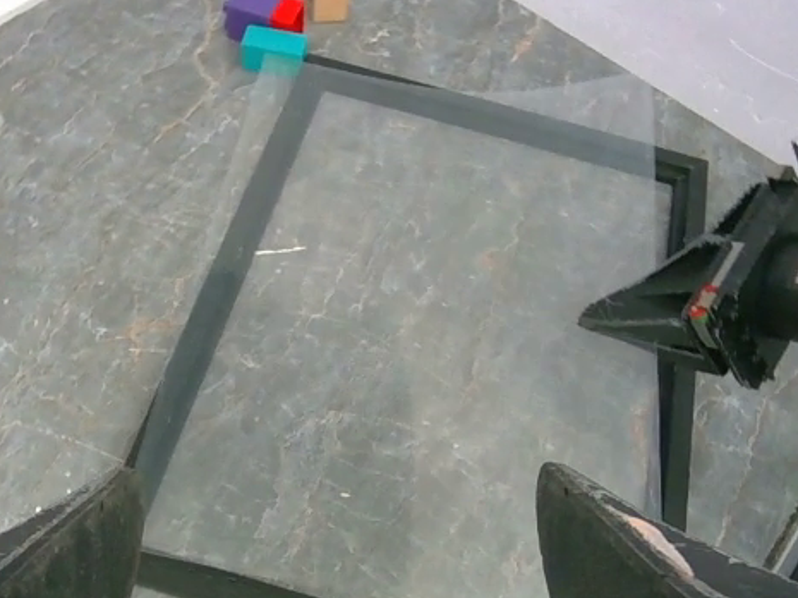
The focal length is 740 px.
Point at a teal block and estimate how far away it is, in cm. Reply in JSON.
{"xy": [277, 48], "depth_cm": 60.5}
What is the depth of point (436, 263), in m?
0.541
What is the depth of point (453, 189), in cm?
57.4
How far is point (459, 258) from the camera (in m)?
0.545
